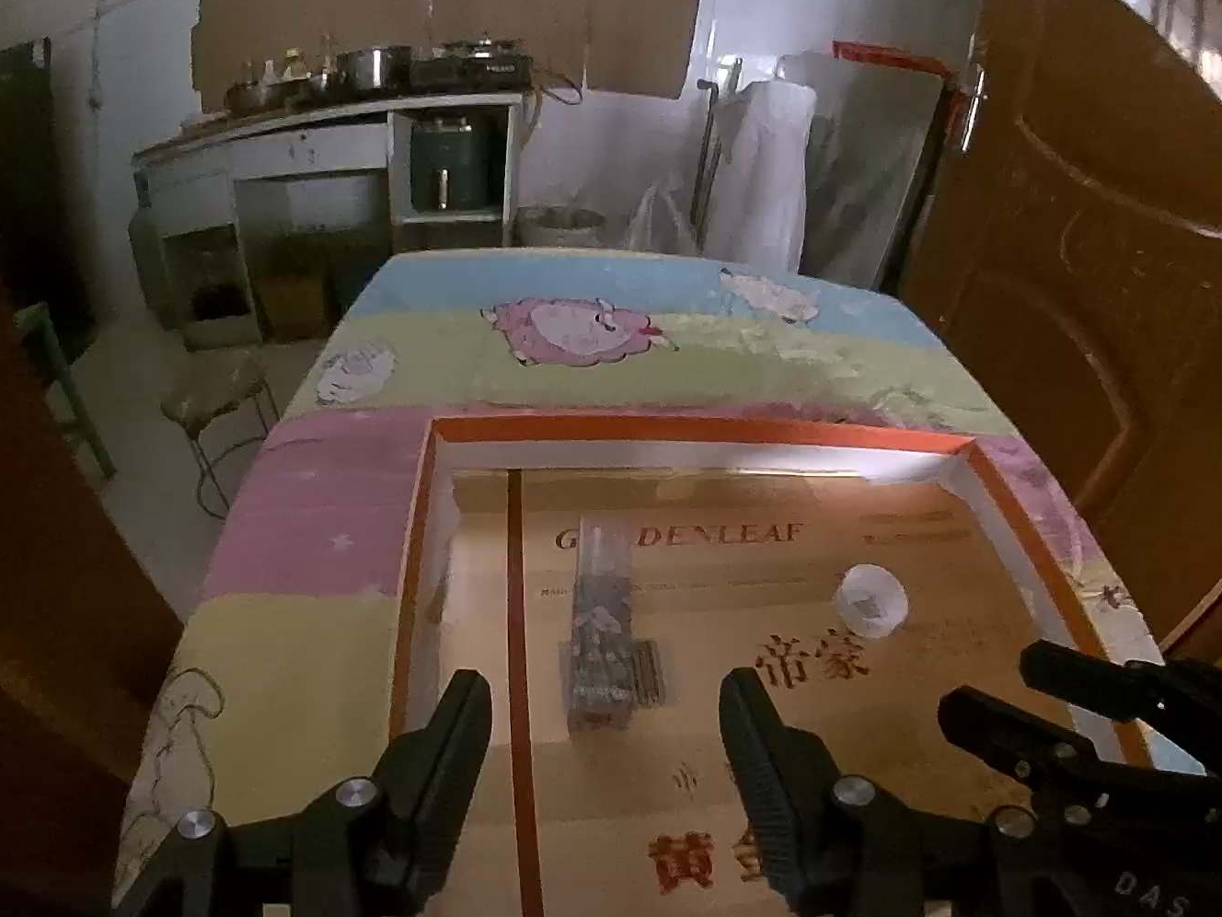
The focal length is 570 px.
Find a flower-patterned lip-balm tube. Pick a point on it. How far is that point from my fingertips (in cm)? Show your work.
Where the fingertips would meet: pixel (608, 682), depth ≈ 13.1 cm
Flower-patterned lip-balm tube: pixel (603, 630), depth ≈ 18.4 cm
Forward = object depth − fingertip depth = 18.4 − 13.1 = 5.3 cm
Right of the fingertips ≈ -0.2 cm
Down from the fingertips ≈ -0.4 cm
Straight-line distance = √(forward² + right² + down²) = √(5.3² + (-0.2)² + (-0.4)²) = 5.3 cm
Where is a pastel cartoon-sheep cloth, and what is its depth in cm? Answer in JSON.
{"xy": [580, 335], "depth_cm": 37.0}
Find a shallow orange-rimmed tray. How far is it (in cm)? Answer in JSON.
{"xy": [690, 427], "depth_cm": 25.9}
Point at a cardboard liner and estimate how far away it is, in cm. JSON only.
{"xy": [708, 814], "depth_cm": 16.6}
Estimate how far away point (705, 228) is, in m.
1.39
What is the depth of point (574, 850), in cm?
15.5
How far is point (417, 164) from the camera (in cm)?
127.5
